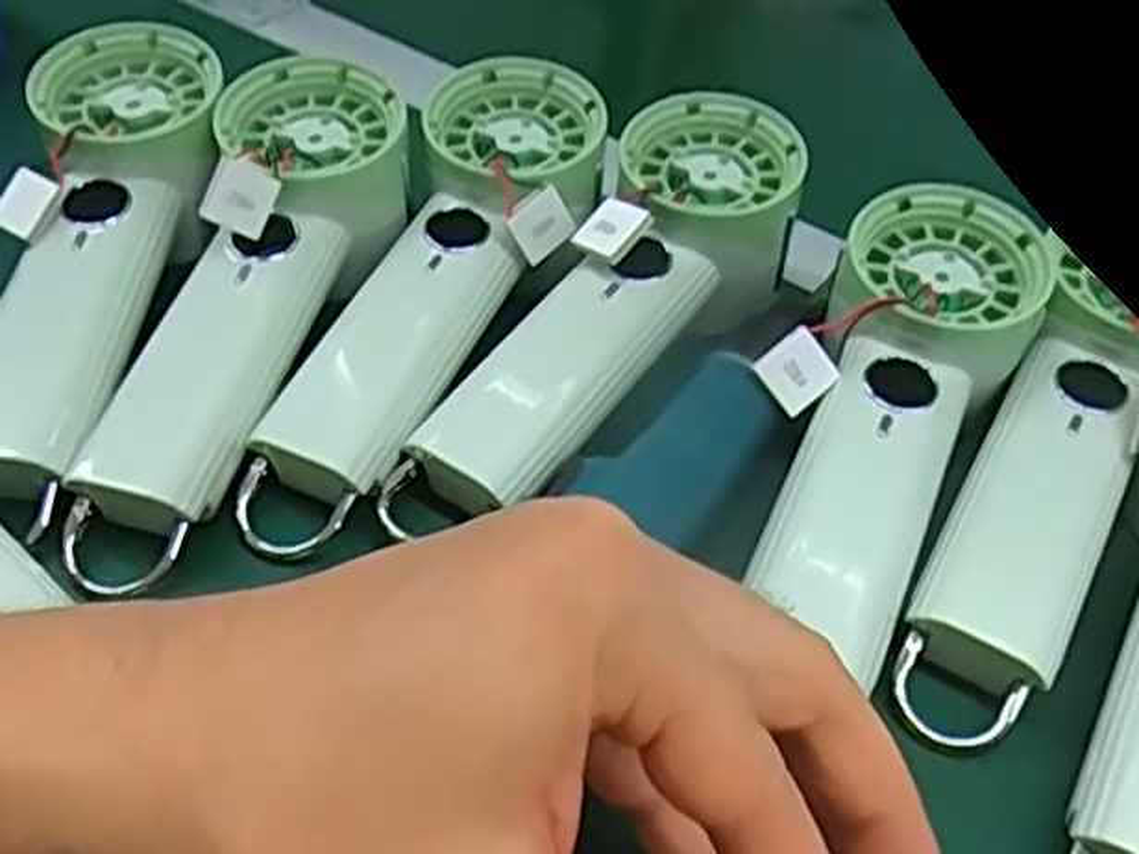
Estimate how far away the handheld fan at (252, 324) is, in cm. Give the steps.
Opposite edges: (348, 62), (132, 595)
Actual span ≈ 17.7 cm
Span in pixels = √((348 - 132)² + (595 - 62)²) = 575 px
Focal length ≈ 1110 px
Depth = focal length × actual span / span in pixels = 1110 × 17.7 / 575 = 34.2 cm
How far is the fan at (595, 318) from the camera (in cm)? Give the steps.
Opposite edges: (710, 93), (399, 541)
Actual span ≈ 18.0 cm
Span in pixels = √((710 - 399)² + (541 - 93)²) = 545 px
Depth = focal length × actual span / span in pixels = 1110 × 18.0 / 545 = 36.7 cm
